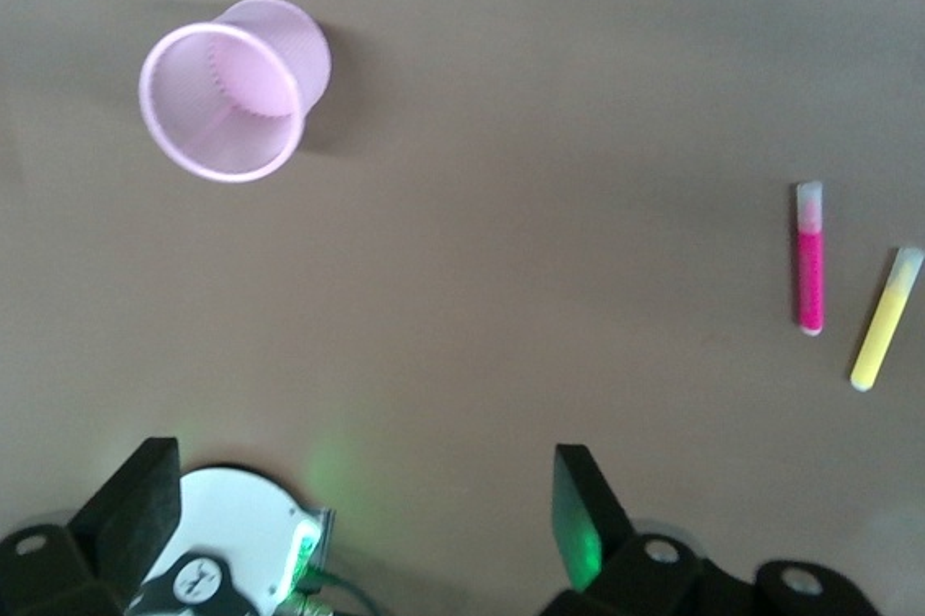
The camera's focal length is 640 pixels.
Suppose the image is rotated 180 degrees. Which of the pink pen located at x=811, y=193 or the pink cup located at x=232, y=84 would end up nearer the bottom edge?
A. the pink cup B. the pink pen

A. the pink cup

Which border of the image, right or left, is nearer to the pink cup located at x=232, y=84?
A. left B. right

A. left

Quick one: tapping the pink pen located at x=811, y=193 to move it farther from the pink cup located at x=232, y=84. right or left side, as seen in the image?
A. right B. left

B. left

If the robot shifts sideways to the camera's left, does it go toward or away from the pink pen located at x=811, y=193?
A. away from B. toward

A. away from

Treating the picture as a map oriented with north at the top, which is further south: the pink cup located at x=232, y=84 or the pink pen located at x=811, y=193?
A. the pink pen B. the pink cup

A. the pink pen

